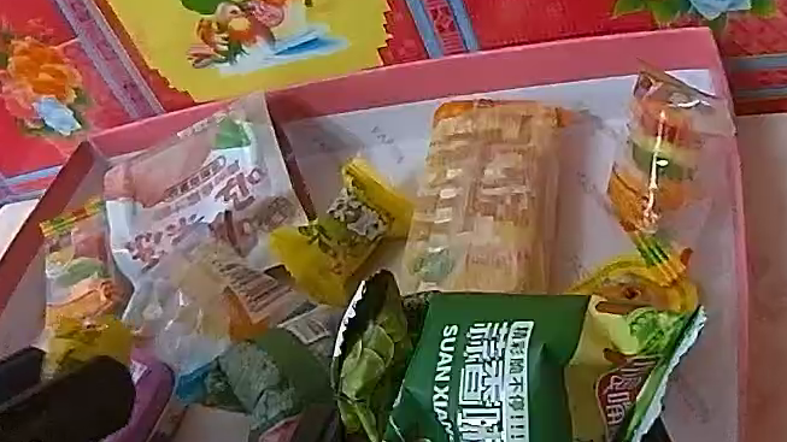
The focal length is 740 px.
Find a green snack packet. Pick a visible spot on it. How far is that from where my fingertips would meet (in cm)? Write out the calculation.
Where the fingertips would meet: pixel (490, 434), depth ≈ 12.9 cm
Green snack packet: pixel (498, 414), depth ≈ 10.1 cm
Forward = object depth - fingertip depth = 10.1 - 12.9 = -2.8 cm
Right of the fingertips ≈ 0.1 cm
Down from the fingertips ≈ -1.1 cm
Distance = sqrt(forward^2 + right^2 + down^2) = sqrt((-2.8)^2 + 0.1^2 + (-1.1)^2) = 3.0 cm
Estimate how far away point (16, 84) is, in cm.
29.2
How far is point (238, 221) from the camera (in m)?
0.234
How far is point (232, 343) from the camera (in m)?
0.189
